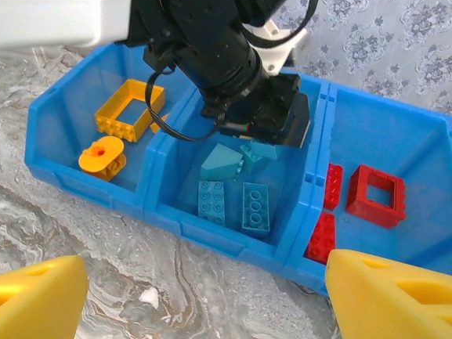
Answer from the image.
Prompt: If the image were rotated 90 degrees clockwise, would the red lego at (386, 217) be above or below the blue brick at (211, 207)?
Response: below

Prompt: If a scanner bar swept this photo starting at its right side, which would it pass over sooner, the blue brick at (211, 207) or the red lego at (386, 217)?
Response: the red lego

